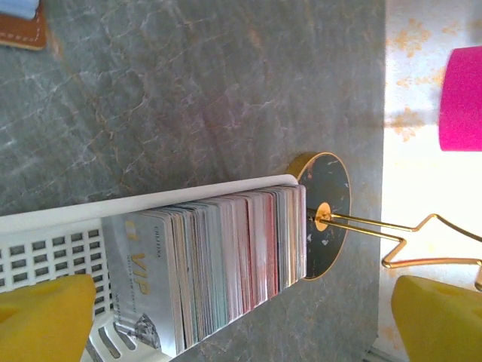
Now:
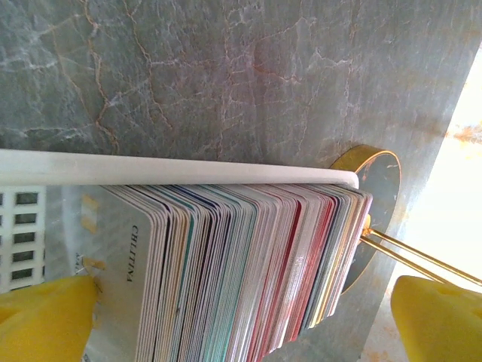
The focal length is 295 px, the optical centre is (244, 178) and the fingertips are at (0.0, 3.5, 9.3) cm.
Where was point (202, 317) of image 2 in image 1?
[204, 274]
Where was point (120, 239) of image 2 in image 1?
[150, 236]
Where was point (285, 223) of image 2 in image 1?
[241, 213]
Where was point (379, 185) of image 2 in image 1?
[326, 178]
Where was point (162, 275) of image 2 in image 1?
[175, 249]
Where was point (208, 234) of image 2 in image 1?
[194, 224]
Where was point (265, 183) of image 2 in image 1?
[225, 194]
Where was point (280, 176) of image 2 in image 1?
[233, 187]
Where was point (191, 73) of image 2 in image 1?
[167, 141]
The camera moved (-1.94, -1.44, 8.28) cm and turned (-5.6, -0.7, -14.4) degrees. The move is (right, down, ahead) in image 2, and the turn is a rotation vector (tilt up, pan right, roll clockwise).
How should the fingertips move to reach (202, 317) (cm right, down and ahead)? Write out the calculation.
In image 1: (204, 274)
Lens distortion: small
Without the rotation = (204, 274) rotated by (5.6, 0.7, 14.4) degrees = (190, 231)
Disparity in y = 231 - 317 = -86 px
Pixels from centre = 231 - 178 = 53 px
Depth = (focal length * move down - pixels from centre * move ahead) / disparity = (295 * (-1.44) - 53 * 8.28) / (-86) = (-424.8 - 438.84) / (-86) = -863.64 / (-86) = 10.0 cm
Right of the camera = (x - centre x) * depth / focal length = (202 - 244) * 10.0 / 295 = -1.4 cm
Down from the camera = (y - centre y) * depth / focal length = (317 - 178) * 10.0 / 295 = 4.7 cm
Offset = (right, down, depth) - fingertips = (-1.4, 4.7, 10.0) - (0.0, 3.5, 9.3) = (-1.4, 1.2, 0.7) cm
Between the fingers? maybe
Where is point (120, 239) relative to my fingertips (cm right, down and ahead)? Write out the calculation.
In image 1: (150, 236)
Lens distortion: small
Without the rotation = (150, 236) rotated by (5.6, 0.7, 14.4) degrees = (147, 182)
Disparity in y = 182 - 239 = -57 px
Pixels from centre = 182 - 178 = 4 px
Depth = (focal length * move down - pixels from centre * move ahead) / disparity = (295 * (-1.44) - 4 * 8.28) / (-57) = (-424.8 - 33.12) / (-57) = -457.92 / (-57) = 8.0 cm
Right of the camera = (x - centre x) * depth / focal length = (120 - 244) * 8.0 / 295 = -3.4 cm
Down from the camera = (y - centre y) * depth / focal length = (239 - 178) * 8.0 / 295 = 1.7 cm
Offset = (right, down, depth) - fingertips = (-3.4, 1.7, 8.0) - (0.0, 3.5, 9.3) = (-3.4, -1.8, -1.3) cm
Between the fingers? no
